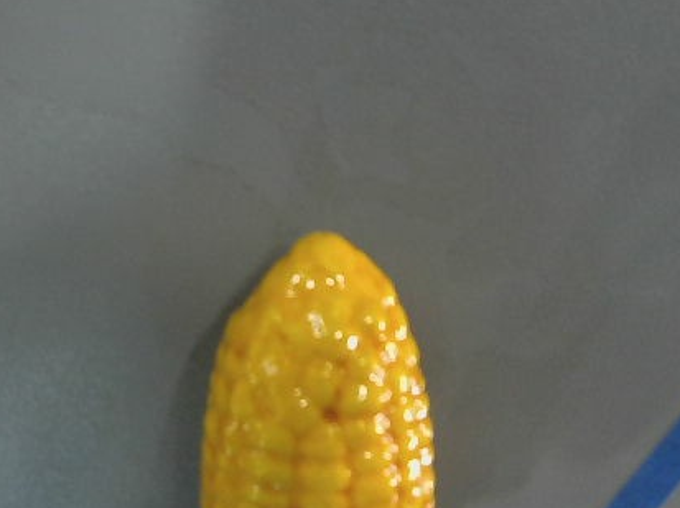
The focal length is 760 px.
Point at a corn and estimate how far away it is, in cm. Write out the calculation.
Position in the image: (316, 454)
Edge pixels: (206, 413), (428, 413)
Span in the image = 428 - 206 = 222 px
Physical span ≈ 3.9 cm
Distance = focal length · physical span / span in the image = 760 · 3.9 / 222 = 13.4 cm
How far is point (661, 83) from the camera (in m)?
0.131
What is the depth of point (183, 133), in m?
0.135
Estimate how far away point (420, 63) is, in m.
0.130
